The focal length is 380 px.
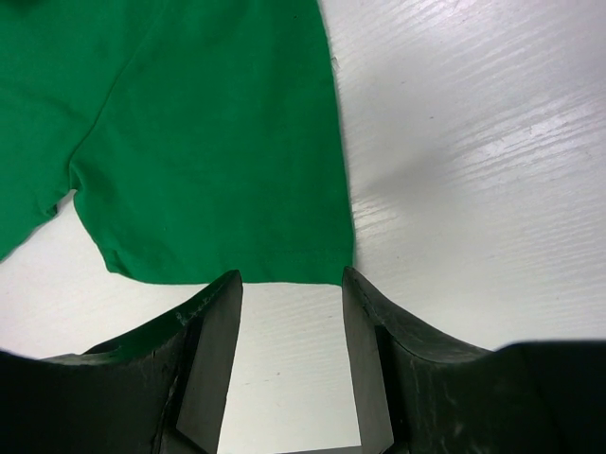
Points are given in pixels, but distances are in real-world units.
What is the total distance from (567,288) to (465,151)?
0.285 ft

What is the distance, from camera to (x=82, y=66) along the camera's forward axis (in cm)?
19.7

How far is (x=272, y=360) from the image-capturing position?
0.843 ft

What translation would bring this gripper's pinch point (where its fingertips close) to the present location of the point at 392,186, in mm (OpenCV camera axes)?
(48, -40, 34)

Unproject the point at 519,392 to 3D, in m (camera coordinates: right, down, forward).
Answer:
(0.020, 0.015, 0.034)

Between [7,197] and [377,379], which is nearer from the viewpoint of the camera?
[377,379]

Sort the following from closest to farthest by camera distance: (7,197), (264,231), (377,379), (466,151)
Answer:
(377,379), (466,151), (264,231), (7,197)

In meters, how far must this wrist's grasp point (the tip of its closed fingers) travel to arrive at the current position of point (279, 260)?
0.069

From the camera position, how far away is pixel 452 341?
0.263 feet

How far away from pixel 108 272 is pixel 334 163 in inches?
7.21

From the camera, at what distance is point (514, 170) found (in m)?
0.166

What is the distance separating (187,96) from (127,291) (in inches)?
5.96

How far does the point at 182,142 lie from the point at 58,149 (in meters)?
0.086

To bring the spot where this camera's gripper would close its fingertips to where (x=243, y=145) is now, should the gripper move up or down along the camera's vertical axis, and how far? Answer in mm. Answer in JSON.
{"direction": "up", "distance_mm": 63}

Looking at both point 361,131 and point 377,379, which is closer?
point 377,379

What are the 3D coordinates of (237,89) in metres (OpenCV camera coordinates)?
(-0.033, -0.068, 0.181)

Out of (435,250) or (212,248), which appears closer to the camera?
(435,250)

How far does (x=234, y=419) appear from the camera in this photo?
29.5cm

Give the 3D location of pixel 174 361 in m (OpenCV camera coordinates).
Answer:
(-0.026, 0.027, 0.075)

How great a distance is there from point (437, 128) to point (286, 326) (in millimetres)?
149

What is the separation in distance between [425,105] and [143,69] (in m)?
0.140

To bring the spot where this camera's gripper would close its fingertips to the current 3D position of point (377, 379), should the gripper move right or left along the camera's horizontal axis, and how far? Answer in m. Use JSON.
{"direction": "right", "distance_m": 0.021}

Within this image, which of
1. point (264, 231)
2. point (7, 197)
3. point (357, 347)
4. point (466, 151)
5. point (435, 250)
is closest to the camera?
point (357, 347)

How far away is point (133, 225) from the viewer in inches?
9.17

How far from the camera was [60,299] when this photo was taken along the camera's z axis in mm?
289

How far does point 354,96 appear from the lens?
0.559 ft

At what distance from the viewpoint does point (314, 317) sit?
23.1 centimetres
